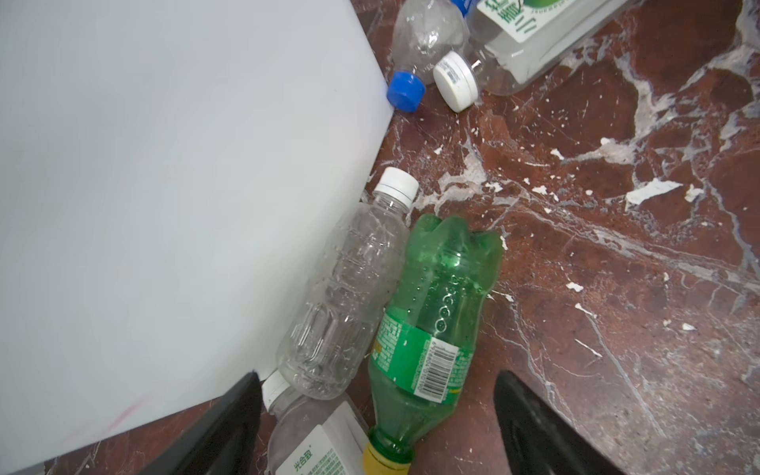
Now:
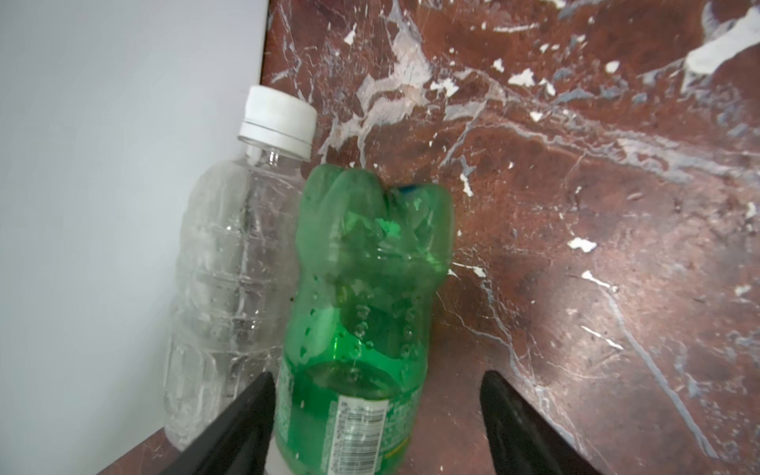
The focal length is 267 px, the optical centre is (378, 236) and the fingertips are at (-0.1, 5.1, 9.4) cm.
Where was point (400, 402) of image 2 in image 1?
[463, 354]
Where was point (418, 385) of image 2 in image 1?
[472, 351]
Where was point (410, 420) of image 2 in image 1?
[464, 376]
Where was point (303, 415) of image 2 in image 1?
[405, 350]
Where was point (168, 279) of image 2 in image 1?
[308, 265]
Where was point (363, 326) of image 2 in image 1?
[449, 300]
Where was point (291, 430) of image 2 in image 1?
[392, 362]
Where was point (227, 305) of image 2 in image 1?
[355, 283]
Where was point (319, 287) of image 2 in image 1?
[424, 276]
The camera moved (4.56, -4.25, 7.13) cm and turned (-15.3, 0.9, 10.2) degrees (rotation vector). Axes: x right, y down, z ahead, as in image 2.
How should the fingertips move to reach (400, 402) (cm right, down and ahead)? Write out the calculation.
Same point in image 1: (463, 354)
Lens distortion: small
With the camera's turn undone = (463, 354) rotated by (15.3, -0.9, -10.2) degrees = (465, 261)
Parallax in y = 261 − 402 = -141 px
Pixels from centre = 261 − 236 = 25 px
Depth = (focal length × move down − pixels from centre × move ahead) ÷ parallax = (267 × (-4.25) − 25 × 7.13) ÷ (-141) = (-1134.75 − 178.25) ÷ (-141) = -1313 ÷ (-141) = 9.3 cm
Right of the camera ≈ 0.8 cm
Down from the camera ≈ 5.4 cm
Offset = (right, down, depth) − fingertips = (0.8, 5.4, 9.3) − (-0.1, 5.1, 9.4) = (0.9, 0.3, -0.1) cm
Between the fingers? yes
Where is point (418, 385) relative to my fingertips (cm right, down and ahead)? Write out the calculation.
Same point in image 1: (472, 351)
Lens distortion: small
With the camera's turn undone = (472, 351) rotated by (15.3, -0.9, -10.2) degrees = (473, 257)
Parallax in y = 257 − 385 = -128 px
Pixels from centre = 257 − 236 = 21 px
Depth = (focal length × move down − pixels from centre × move ahead) ÷ parallax = (267 × (-4.25) − 21 × 7.13) ÷ (-128) = (-1134.75 − 149.73) ÷ (-128) = -1284.48 ÷ (-128) = 10.0 cm
Right of the camera ≈ 1.5 cm
Down from the camera ≈ 5.2 cm
Offset = (right, down, depth) − fingertips = (1.5, 5.2, 10.0) − (-0.1, 5.1, 9.4) = (1.6, 0.1, 0.6) cm
Between the fingers? yes
